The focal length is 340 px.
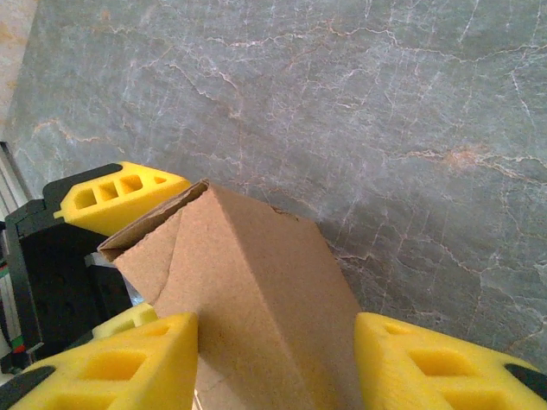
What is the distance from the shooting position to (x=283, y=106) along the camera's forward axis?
0.23 metres

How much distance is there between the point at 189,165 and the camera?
28.8 centimetres

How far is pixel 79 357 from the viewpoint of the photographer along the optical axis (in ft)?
0.22

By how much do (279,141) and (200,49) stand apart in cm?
11.5

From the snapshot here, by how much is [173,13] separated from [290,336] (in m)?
0.31

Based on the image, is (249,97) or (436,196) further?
(249,97)

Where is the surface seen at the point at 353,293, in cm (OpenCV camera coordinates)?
(4.9, 5.4, 20.6)

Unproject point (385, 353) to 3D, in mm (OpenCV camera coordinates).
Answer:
(24, 31, 71)

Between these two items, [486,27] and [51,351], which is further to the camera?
[486,27]

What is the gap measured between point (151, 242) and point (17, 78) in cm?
59.7

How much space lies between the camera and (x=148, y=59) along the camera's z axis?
319mm

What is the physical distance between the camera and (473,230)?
6.65 inches

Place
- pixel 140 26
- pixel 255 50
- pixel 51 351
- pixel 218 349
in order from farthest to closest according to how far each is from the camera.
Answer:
pixel 140 26, pixel 255 50, pixel 51 351, pixel 218 349

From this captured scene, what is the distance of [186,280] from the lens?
0.09m

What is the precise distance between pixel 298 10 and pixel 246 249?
0.20 metres

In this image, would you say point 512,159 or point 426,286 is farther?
point 426,286

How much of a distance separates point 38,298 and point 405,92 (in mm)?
209

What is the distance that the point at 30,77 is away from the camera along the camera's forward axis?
1.559 ft

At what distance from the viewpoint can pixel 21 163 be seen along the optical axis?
0.50 meters

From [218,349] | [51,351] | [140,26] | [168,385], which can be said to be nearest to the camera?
[168,385]

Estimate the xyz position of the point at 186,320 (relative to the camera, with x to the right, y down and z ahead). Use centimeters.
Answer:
(-2.2, 2.9, 8.5)

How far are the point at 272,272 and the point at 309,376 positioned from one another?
3.0 centimetres

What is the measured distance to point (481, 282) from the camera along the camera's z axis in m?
0.17
